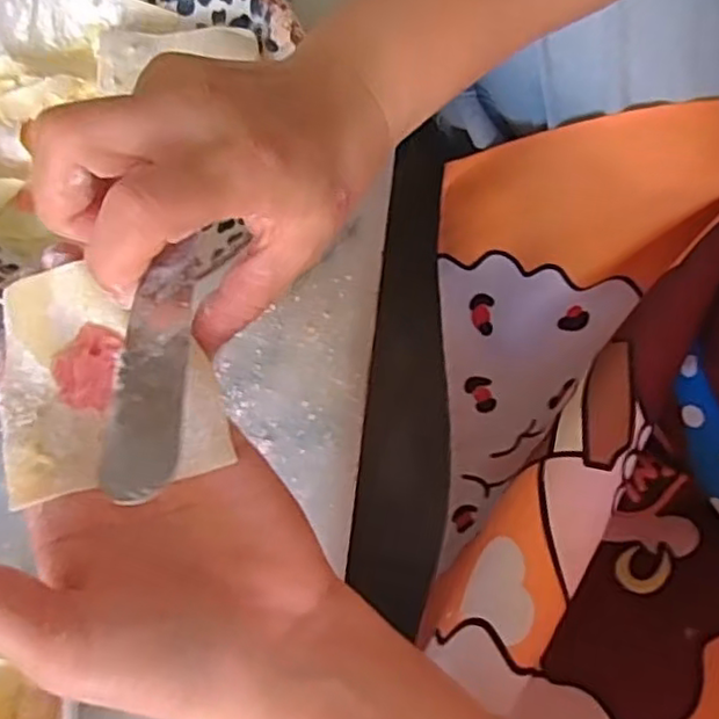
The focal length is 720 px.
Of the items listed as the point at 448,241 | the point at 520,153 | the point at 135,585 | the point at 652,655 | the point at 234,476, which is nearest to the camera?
the point at 135,585

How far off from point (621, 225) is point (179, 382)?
335mm

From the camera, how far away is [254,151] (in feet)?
0.710

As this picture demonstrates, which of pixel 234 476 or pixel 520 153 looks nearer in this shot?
pixel 234 476

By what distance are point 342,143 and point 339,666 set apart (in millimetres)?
172

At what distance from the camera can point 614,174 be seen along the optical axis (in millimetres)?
435

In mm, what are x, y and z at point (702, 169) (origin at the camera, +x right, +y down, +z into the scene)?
(198, -110, 412)

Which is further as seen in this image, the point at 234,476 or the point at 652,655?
the point at 652,655

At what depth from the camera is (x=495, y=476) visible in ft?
1.530

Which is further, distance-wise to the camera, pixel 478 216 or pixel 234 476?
pixel 478 216

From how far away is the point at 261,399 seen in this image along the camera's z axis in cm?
33.4

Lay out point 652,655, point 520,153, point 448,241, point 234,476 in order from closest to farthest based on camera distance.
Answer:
point 234,476
point 652,655
point 520,153
point 448,241

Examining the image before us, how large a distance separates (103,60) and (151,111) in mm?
165

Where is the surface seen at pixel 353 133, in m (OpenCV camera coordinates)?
(-0.002, -0.081, 0.255)

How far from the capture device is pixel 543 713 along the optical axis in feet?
1.106

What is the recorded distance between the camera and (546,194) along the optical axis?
462 millimetres

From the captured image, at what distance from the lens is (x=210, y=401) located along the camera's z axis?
0.813ft

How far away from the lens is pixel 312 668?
0.733 ft

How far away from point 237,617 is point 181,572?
21mm

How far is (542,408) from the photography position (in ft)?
1.581

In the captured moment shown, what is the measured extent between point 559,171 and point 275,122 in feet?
0.911

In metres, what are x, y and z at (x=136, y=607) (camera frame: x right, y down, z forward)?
(-0.063, 0.070, 0.209)

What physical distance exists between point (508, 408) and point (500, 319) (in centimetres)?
6.3
